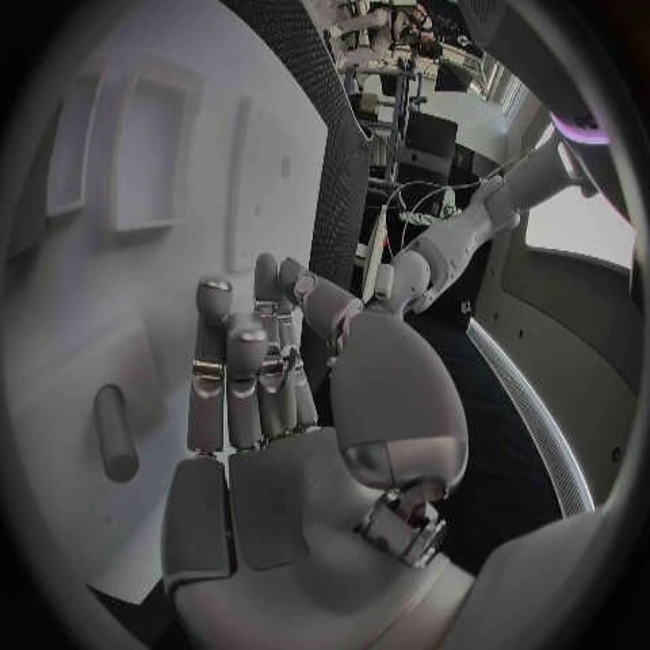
Input: What distance is the spot at (332, 194) from the camera at? I need it in centimeters. Digits only.
Output: 32.2
Input: What distance is the spot at (475, 360) from the camera at? I need it in centimeters. Digits only.
Output: 193.5
Input: What distance is the spot at (362, 169) from the camera at? I need it in centimeters. Digits only.
Output: 46.5
